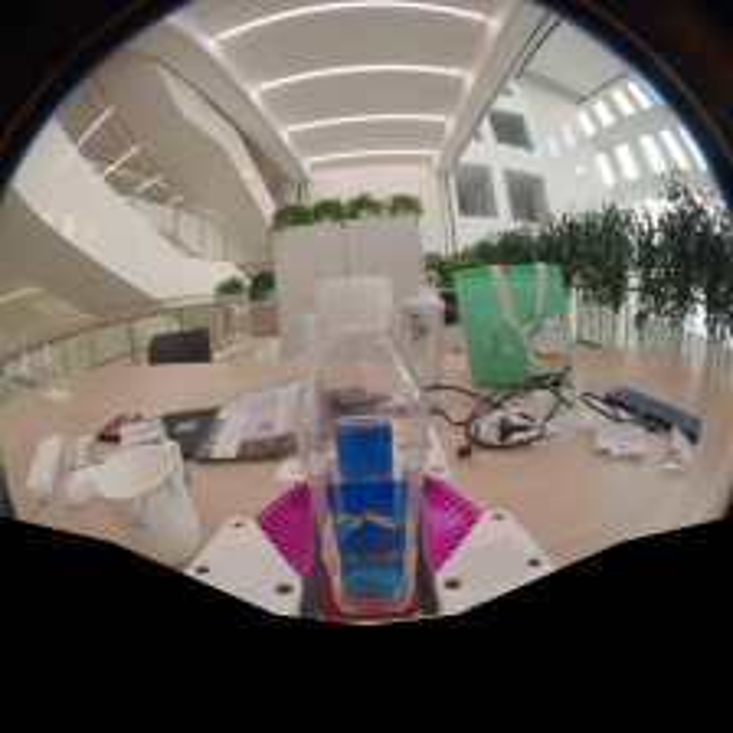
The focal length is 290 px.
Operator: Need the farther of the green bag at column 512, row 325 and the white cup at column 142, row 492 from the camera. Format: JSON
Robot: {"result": "green bag"}
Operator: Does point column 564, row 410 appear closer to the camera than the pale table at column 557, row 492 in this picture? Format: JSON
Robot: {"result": false}
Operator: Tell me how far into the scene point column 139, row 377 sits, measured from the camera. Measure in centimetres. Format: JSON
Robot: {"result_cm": 84.8}
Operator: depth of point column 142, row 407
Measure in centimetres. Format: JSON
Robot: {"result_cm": 54.4}
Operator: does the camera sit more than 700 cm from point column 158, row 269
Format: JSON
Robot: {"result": false}
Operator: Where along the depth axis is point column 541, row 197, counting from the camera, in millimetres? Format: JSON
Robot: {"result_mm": 4424}
